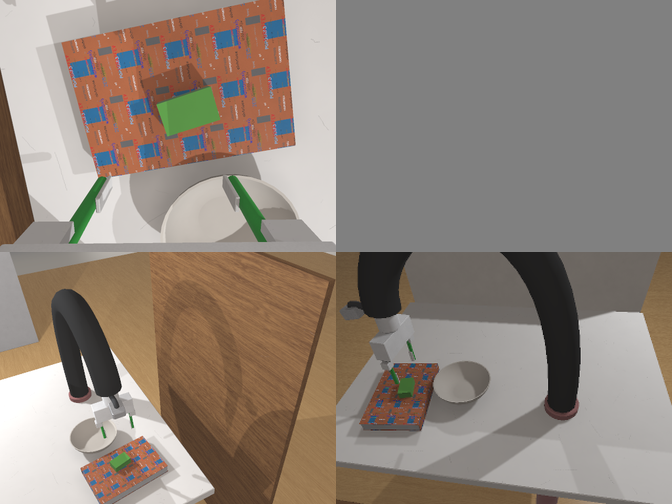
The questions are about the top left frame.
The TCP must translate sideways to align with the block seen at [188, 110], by 2.1 centimeters right.
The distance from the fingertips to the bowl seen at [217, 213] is 17.1 centimeters.
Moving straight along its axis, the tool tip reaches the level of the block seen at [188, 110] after 7.8 centimeters.
